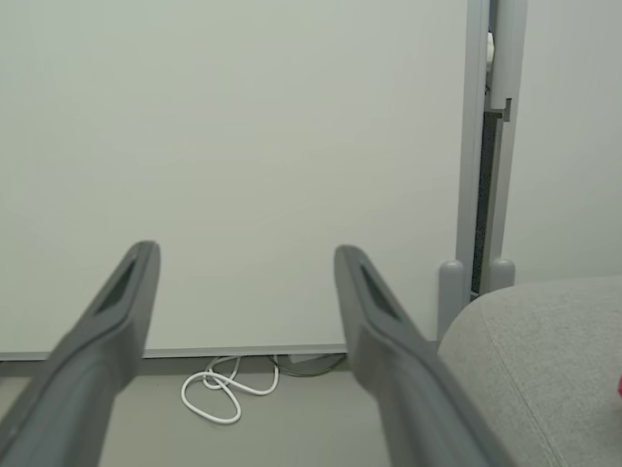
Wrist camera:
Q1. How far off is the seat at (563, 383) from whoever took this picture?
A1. I'd say 0.354m.

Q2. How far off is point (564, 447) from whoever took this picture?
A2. I'd say 0.310m.

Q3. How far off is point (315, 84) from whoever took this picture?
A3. I'd say 0.666m.

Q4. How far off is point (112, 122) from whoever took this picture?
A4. I'd say 0.680m.

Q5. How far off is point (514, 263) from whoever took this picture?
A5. I'd say 0.784m.

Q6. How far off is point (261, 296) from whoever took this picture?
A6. I'd say 0.806m.

